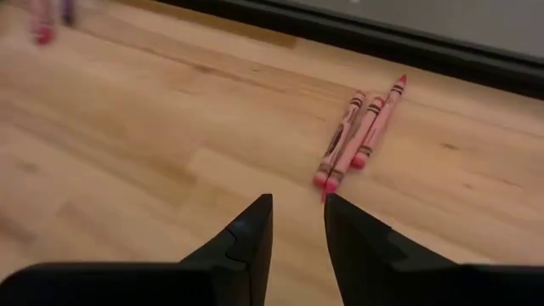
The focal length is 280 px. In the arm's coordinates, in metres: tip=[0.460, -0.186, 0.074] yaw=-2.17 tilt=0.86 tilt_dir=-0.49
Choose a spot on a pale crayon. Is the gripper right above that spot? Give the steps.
Pale crayon: at (335, 178)
Going straight down, the gripper lands at: (306, 239)
Offset right in the image ≈ 0.021 m
Offset up in the image ≈ 0.040 m
Image right, in the arm's axes = (cos(yaw), sin(yaw)) = (cos(-2.17), sin(-2.17)) = (-0.564, -0.826)
Image up, in the arm's axes = (-sin(yaw), cos(yaw)) = (0.826, -0.564)
Move = offset right * image right + offset up * image up = 0.021 * (-0.564, -0.826) + 0.040 * (0.826, -0.564) = (0.021, -0.040) m
Target = tip + move = (0.460, -0.186) + (0.021, -0.040) = (0.481, -0.226) m
Distance to move = sqrt(0.021^2 + (-0.040)^2) = 0.045 m
Lined up (within 0.02 m)? 0.045 >= 0.02, so no
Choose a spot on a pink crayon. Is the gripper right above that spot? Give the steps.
Pink crayon: at (333, 152)
Going straight down, the gripper lands at: (306, 239)
Offset right in the image ≈ 0.022 m
Offset up in the image ≈ 0.058 m
Image right, in the arm's axes = (cos(yaw), sin(yaw)) = (cos(-2.17), sin(-2.17)) = (-0.564, -0.826)
Image up, in the arm's axes = (-sin(yaw), cos(yaw)) = (0.826, -0.564)
Move = offset right * image right + offset up * image up = 0.022 * (-0.564, -0.826) + 0.058 * (0.826, -0.564) = (0.036, -0.051) m
Target = tip + move = (0.460, -0.186) + (0.036, -0.051) = (0.496, -0.237) m
Distance to move = sqrt(0.036^2 + (-0.051)^2) = 0.062 m
Lined up (within 0.02 m)? 0.062 >= 0.02, so no
